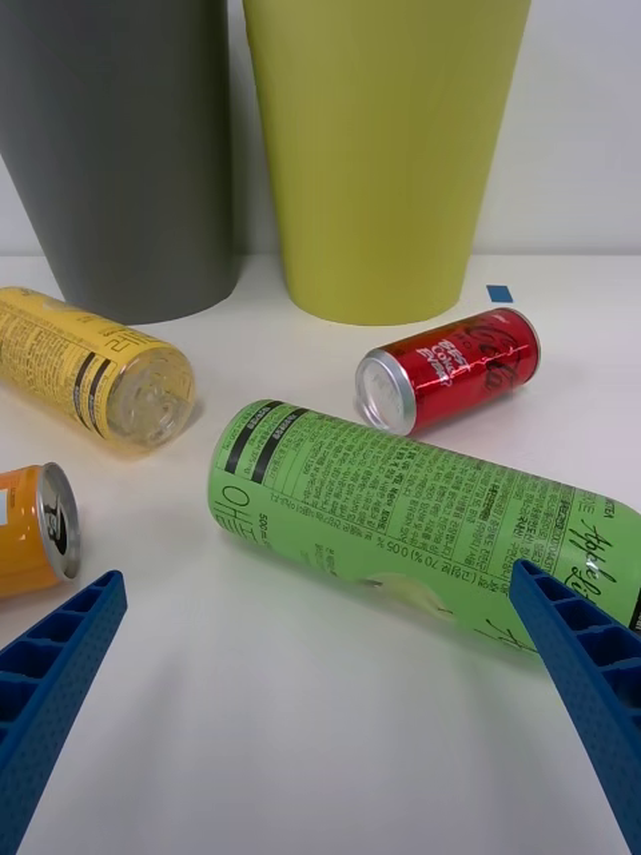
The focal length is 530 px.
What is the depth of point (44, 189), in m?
0.368
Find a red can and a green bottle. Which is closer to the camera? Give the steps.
Red can: at (448, 369), depth ~ 28.7 cm
Green bottle: at (419, 508), depth ~ 18.3 cm
Compare the depths: 18.3 < 28.7
Closer to the camera: green bottle
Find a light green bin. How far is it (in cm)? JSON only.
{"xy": [382, 147], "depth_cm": 33.2}
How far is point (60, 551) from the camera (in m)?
0.228
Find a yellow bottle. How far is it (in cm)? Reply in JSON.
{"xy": [91, 377], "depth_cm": 26.8}
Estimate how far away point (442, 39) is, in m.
0.293
